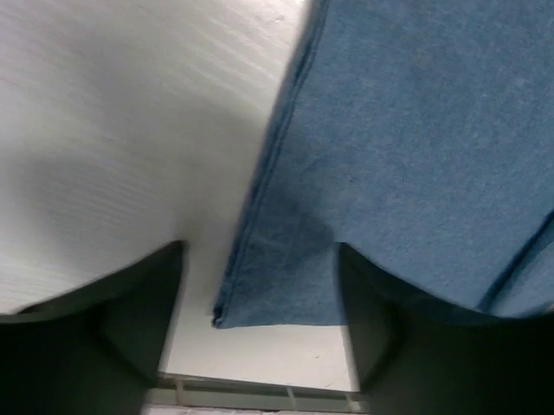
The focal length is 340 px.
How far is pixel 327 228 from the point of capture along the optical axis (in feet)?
0.536

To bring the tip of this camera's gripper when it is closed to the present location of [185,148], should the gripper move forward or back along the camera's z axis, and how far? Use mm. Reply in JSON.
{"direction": "back", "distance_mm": 24}

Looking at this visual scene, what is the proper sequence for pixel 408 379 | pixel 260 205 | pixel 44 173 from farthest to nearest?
pixel 260 205
pixel 44 173
pixel 408 379

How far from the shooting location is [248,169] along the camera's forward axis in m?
0.136

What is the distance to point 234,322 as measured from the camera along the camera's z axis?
18.8 cm

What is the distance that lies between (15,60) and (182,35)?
4.9 centimetres

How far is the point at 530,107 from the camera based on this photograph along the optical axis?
0.482 ft

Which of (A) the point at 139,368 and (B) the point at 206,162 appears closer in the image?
(A) the point at 139,368

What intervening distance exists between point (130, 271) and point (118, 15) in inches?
2.97

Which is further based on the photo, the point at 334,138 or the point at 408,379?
the point at 334,138

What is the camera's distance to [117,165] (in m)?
0.123

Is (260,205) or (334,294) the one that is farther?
(334,294)

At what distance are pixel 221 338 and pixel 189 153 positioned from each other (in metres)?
0.120

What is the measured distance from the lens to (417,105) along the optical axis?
13.5 centimetres

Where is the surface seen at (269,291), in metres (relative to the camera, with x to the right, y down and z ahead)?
(0.000, 0.043, 0.180)

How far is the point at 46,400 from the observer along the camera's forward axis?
63 millimetres

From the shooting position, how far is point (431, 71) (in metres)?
0.127

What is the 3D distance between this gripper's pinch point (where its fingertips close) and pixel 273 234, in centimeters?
1.2

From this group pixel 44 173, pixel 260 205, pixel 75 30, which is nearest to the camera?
pixel 75 30

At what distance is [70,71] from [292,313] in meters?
0.157

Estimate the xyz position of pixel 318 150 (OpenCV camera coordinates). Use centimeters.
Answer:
(1.9, -2.4, 13.8)

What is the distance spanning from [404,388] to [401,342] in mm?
11

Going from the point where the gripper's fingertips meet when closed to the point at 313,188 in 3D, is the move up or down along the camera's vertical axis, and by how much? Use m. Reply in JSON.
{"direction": "up", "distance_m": 0.027}

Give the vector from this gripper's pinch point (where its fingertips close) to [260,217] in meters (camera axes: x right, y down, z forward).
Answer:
(0.001, -0.014, 0.001)

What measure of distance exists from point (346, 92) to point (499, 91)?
2.69 inches

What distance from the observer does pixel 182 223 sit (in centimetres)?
14.4

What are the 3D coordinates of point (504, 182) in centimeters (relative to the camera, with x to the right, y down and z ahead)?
(11.9, -1.4, 17.2)
